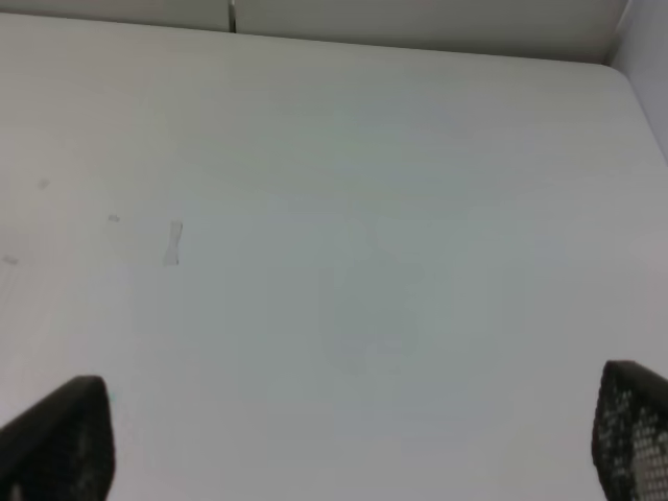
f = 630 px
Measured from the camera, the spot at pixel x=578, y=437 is 404 millimetres away.
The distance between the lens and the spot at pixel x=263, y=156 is 544 millimetres.
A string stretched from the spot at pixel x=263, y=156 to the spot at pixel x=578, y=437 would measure 325 millimetres.
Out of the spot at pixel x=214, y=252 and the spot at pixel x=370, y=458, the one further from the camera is the spot at pixel x=214, y=252.
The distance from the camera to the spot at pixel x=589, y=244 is 514 millimetres.
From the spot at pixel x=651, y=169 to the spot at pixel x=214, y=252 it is 400 millimetres.
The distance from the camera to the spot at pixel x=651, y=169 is 584 millimetres.
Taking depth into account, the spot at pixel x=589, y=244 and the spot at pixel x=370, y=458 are 260 millimetres apart.
